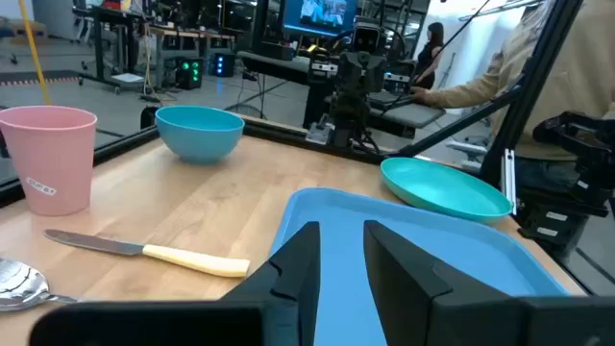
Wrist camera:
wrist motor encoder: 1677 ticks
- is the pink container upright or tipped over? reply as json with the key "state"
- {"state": "upright"}
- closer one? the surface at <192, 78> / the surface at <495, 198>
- the surface at <495, 198>
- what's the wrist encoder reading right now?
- 1677 ticks
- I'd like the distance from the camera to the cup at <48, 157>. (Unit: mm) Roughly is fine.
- It's 314mm away.
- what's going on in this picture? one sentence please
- a robot gripper is over a wooden table with a blue tray, some colorful dishes and cutlery, in a room full of robotics gear and a couple of people.
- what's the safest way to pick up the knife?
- by the handle, away from the blade
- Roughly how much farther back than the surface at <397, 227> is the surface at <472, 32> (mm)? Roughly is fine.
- Around 3283mm deeper.
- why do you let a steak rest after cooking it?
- so it keeps its juices
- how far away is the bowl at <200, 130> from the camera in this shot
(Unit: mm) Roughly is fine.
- It's 498mm away.
